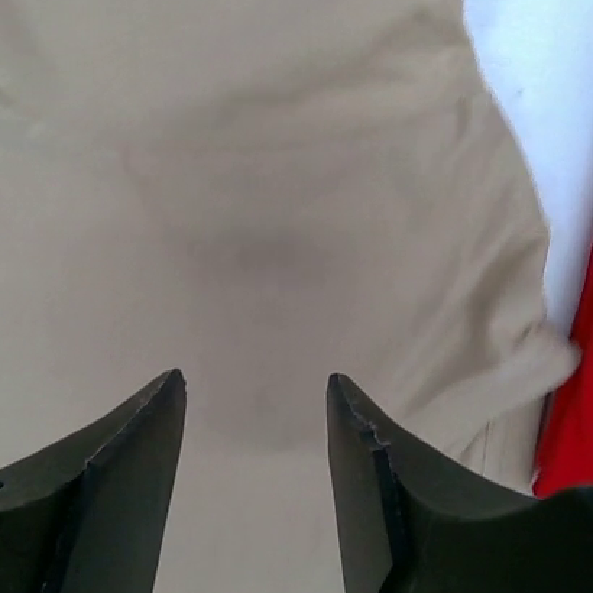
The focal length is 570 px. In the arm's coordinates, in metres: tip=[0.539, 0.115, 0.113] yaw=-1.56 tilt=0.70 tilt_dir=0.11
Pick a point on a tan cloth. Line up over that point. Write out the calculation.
Tan cloth: at (243, 177)
Going straight down, the gripper lands at: (281, 319)
Gap right in the image ≈ -0.015 m
Gap up in the image ≈ 0.058 m
Image right, in the arm's axes = (cos(yaw), sin(yaw)) = (cos(-1.56), sin(-1.56)) = (0.011, -1.000)
Image up, in the arm's axes = (-sin(yaw), cos(yaw)) = (1.000, 0.011)
Move = gap right × image right + gap up × image up = -0.015 × (0.011, -1.000) + 0.058 × (1.000, 0.011) = (0.058, 0.016) m
Goal = tip + move = (0.539, 0.115) + (0.058, 0.016) = (0.597, 0.131) m
Length of the move = √(0.058² + 0.016²) = 0.060 m
Lined up already (within 0.02 m)? 0.060 ≥ 0.02, so no
